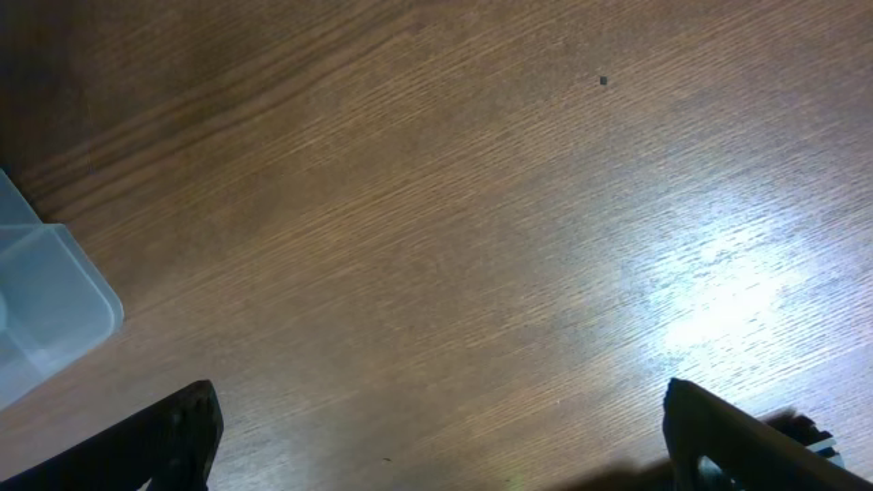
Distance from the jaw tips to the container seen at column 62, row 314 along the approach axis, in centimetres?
16.3

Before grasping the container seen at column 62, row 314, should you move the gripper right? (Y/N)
N

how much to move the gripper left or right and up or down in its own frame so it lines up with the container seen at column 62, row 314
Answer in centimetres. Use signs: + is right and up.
[-23.8, -8.6]

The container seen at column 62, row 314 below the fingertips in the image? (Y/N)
N

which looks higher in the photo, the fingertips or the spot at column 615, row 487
the fingertips

